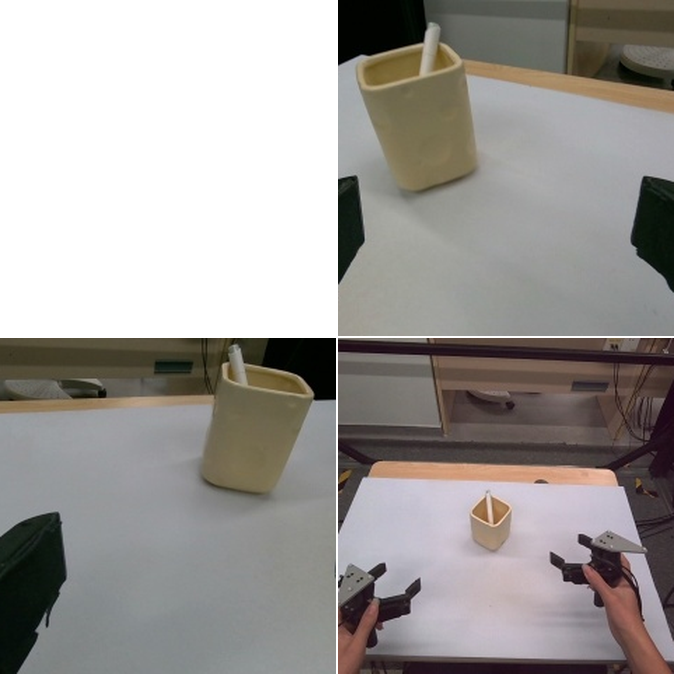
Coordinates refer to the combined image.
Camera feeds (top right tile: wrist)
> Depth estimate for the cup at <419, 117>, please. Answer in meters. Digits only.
0.234
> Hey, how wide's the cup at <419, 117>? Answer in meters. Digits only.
0.079
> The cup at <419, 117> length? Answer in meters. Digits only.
0.130
